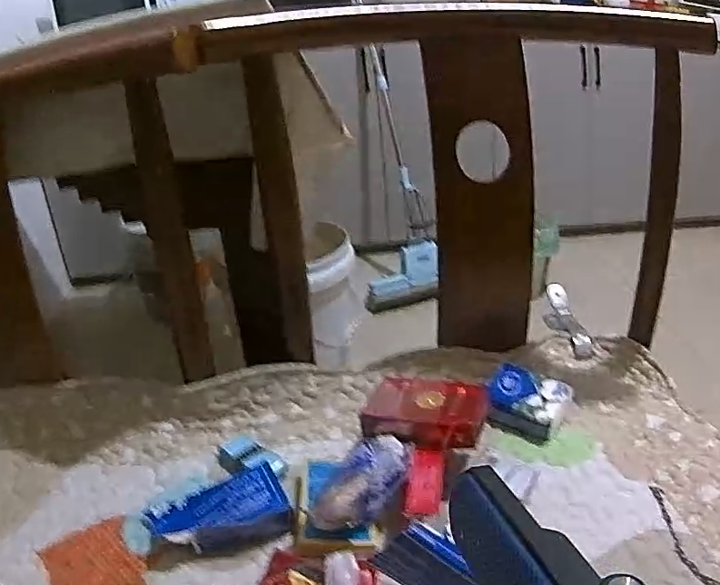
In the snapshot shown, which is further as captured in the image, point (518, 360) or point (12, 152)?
point (518, 360)

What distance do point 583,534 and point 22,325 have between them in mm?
512

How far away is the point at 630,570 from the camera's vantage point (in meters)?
0.33

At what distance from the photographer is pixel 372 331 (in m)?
1.45

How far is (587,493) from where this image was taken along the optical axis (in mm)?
400

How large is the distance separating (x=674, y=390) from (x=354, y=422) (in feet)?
1.05

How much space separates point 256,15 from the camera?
1.222 feet

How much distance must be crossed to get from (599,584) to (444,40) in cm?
44.1

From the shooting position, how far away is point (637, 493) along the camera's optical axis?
39.2 cm

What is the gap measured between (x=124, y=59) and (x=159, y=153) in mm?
79

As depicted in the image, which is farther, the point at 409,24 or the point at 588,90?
the point at 588,90

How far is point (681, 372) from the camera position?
4.014ft

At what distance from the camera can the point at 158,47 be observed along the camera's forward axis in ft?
1.10

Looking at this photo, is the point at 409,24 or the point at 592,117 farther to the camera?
the point at 592,117

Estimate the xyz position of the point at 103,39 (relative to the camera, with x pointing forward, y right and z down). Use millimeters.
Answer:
(356, -182, -194)

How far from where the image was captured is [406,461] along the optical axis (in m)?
0.38

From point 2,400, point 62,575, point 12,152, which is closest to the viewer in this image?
point 62,575

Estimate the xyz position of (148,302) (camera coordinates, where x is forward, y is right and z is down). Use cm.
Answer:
(151.6, -60.2, 2.8)

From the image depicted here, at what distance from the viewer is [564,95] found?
1682mm

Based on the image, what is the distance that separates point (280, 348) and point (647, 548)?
36.9cm

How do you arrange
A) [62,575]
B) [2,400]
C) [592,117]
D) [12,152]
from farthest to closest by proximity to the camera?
[592,117], [2,400], [12,152], [62,575]

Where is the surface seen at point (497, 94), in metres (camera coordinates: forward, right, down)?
(0.452, 0.125, -0.166)

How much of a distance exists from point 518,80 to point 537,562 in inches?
17.51
